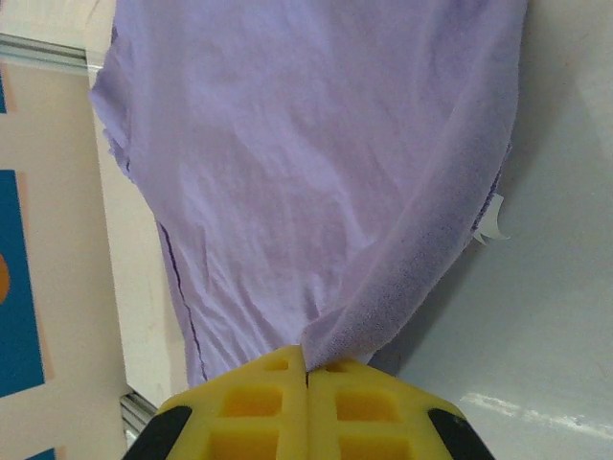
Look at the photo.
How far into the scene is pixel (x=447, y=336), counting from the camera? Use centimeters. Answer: About 22.7 cm.
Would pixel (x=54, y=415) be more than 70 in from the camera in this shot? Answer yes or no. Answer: No
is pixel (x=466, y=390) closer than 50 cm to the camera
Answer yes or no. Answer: Yes
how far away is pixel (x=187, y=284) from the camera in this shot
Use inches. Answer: 18.1 in from the camera.
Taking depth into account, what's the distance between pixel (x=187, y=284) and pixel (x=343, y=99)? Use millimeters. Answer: My estimate is 302 mm.
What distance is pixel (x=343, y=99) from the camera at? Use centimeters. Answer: The camera is 26.7 cm from pixel (x=343, y=99).
